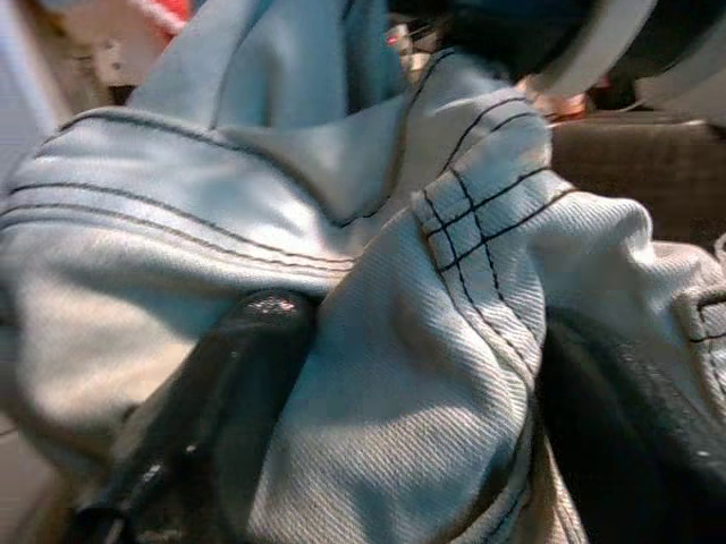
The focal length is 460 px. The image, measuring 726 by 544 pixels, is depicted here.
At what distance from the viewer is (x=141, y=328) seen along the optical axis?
0.281 feet

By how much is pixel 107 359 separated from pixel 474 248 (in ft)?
0.220

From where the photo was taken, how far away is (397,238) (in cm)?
8.3

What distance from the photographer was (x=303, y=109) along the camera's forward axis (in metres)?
0.119

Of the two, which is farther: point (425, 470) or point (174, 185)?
point (174, 185)

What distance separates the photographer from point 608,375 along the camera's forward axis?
0.224 ft

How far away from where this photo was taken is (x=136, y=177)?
96mm

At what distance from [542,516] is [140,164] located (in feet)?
0.341

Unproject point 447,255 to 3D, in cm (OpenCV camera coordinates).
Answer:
(1.4, -0.3, 8.0)

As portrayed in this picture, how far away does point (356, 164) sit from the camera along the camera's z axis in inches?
4.56

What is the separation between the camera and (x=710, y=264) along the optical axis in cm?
9.2

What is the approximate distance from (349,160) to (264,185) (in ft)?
0.072

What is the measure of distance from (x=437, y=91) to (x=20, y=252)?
89 mm

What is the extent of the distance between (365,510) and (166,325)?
0.050 meters

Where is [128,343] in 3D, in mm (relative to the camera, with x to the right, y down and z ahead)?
(-43, 13, 83)

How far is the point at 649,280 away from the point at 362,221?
0.206 ft

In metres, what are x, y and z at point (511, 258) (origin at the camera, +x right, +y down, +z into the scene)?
(0.025, -0.002, 0.081)

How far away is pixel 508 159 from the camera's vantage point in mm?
83

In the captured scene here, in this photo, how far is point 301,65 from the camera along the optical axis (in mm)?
118
